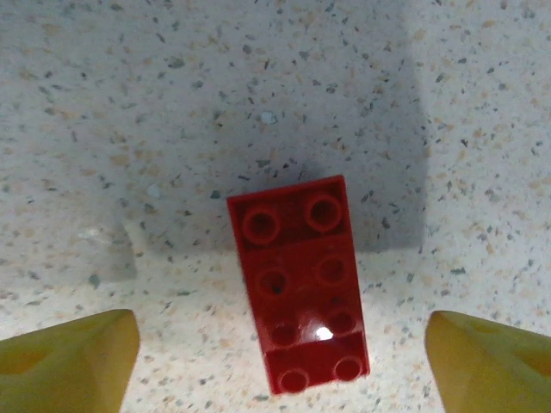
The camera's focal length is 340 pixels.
At what distance from the camera does the red lego at column 301, row 293 appear? Round it.
4 inches
Compute the norm of the vector from the point at column 312, row 335 to the point at column 17, row 347. Round it.
3 inches
Could you estimate how far the point at column 15, row 280 is from the camera? Round it.
4 inches
